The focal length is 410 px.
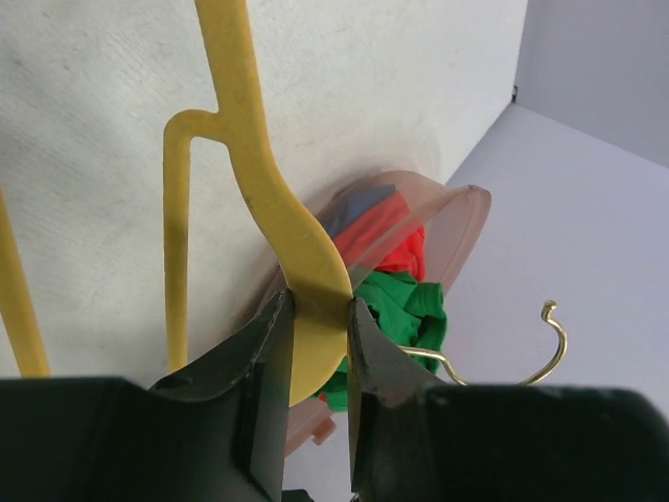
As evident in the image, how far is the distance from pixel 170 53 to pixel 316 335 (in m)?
0.214

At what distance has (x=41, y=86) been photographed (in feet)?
0.652

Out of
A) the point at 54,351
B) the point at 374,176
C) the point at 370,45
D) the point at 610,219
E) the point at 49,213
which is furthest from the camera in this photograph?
the point at 610,219

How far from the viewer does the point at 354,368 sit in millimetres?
80

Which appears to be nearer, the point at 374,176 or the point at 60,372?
the point at 60,372

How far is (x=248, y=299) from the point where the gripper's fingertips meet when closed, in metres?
0.318

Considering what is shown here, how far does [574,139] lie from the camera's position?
0.757 meters

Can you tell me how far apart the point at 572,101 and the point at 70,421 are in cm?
86.7

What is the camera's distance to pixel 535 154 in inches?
30.20

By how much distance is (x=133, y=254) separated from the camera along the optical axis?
0.983ft

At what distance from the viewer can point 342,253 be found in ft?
1.416

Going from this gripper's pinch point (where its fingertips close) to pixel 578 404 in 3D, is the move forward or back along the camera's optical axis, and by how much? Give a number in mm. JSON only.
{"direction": "back", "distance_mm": 115}

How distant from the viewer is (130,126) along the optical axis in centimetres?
24.4

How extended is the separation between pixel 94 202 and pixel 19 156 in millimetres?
50

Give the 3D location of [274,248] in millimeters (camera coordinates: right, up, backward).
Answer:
(-19, 2, -136)

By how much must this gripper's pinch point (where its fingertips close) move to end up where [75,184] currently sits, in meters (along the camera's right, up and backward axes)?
(-0.145, 0.059, -0.089)

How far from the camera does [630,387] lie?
24.04 inches

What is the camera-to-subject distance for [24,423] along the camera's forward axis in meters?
0.031

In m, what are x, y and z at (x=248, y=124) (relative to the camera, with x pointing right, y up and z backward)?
(-0.024, 0.037, -0.117)

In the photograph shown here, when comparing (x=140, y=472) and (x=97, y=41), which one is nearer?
(x=140, y=472)

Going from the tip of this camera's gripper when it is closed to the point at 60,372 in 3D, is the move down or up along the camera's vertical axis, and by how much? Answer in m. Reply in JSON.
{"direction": "down", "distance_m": 0.072}

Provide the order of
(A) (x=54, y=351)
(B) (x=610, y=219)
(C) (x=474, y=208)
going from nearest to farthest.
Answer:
1. (A) (x=54, y=351)
2. (C) (x=474, y=208)
3. (B) (x=610, y=219)

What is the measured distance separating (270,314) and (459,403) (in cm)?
8.7

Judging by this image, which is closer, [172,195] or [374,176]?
[172,195]

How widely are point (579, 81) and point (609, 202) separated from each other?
212mm

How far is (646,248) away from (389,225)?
50.4 centimetres

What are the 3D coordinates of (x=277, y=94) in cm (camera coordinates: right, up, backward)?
(-4.2, 12.5, -31.8)
